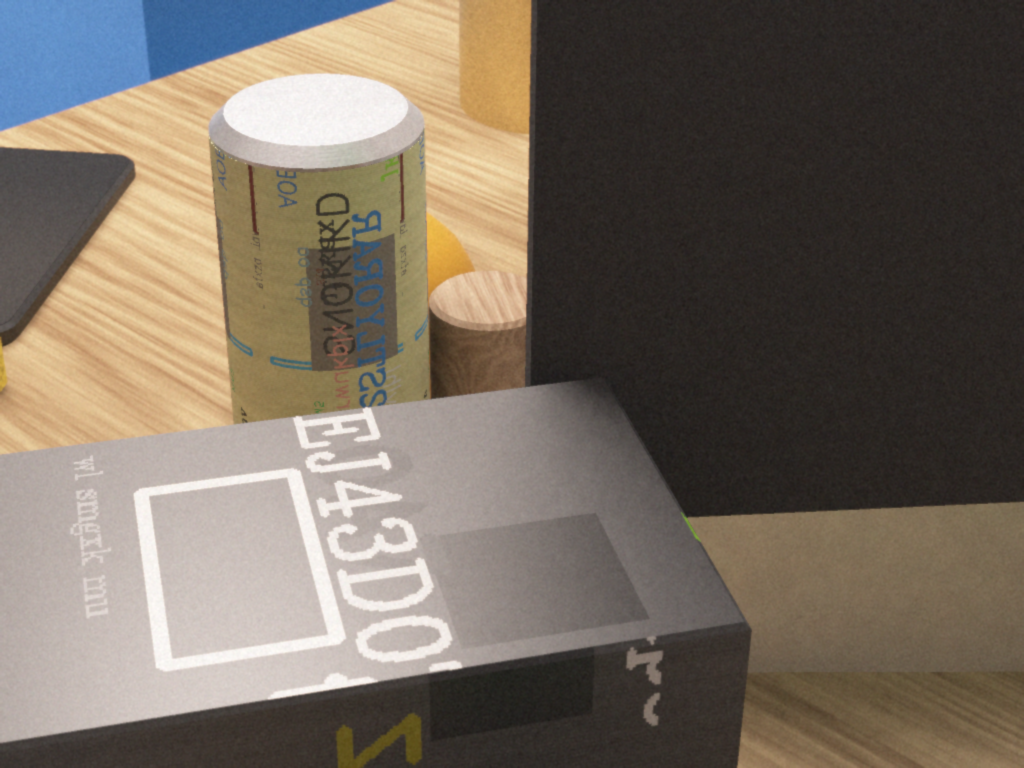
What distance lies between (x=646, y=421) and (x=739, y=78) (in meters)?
0.059

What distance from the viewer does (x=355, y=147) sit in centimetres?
41.2

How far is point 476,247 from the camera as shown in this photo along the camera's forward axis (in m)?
0.659

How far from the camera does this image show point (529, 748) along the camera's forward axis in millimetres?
220

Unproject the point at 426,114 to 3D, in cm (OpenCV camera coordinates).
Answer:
(-3.7, -11.8, 76.7)

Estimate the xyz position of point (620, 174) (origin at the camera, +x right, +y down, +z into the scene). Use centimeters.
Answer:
(1.6, -3.1, 25.9)

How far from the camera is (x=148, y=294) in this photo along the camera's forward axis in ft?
2.052

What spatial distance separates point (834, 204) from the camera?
0.868ft

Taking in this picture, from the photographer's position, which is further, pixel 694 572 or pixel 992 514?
pixel 992 514

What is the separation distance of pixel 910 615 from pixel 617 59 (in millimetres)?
239

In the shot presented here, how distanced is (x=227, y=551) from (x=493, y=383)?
239mm

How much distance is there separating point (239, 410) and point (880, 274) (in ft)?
0.748

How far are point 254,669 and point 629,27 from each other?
0.340 feet

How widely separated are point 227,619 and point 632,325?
8.6cm

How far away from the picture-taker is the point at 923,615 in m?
0.446

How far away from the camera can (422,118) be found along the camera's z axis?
433mm

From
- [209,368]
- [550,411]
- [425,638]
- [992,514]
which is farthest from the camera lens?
[209,368]

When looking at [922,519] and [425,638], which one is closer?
[425,638]

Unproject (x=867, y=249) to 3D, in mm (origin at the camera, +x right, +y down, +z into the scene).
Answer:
(55, -21, 269)

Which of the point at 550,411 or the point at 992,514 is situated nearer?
the point at 550,411

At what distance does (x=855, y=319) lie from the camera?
0.276m

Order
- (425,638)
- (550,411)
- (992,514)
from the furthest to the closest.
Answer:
1. (992,514)
2. (550,411)
3. (425,638)

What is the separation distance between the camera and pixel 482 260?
65.0cm
